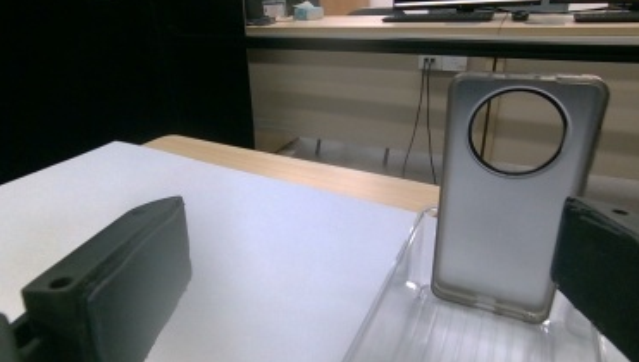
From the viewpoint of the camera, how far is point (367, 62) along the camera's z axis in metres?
1.486

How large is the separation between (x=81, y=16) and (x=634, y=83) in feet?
6.013

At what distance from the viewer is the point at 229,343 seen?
0.259m

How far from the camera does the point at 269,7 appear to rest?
197.4cm

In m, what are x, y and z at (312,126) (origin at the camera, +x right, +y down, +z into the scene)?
(-0.029, -0.252, 1.750)

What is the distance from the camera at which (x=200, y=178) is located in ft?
1.618

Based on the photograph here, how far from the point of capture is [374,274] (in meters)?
0.309

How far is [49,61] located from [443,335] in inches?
58.02

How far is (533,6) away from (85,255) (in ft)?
5.717

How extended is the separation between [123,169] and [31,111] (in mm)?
954

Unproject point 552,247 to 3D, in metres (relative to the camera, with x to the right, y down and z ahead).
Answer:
(0.148, 0.042, 0.230)

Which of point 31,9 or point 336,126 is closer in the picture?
point 31,9

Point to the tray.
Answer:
[384,321]

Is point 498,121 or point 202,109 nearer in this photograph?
point 498,121

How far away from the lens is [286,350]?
25.0 cm

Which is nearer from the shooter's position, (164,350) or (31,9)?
(164,350)

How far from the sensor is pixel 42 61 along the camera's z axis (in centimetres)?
123.4

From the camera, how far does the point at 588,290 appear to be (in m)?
0.079
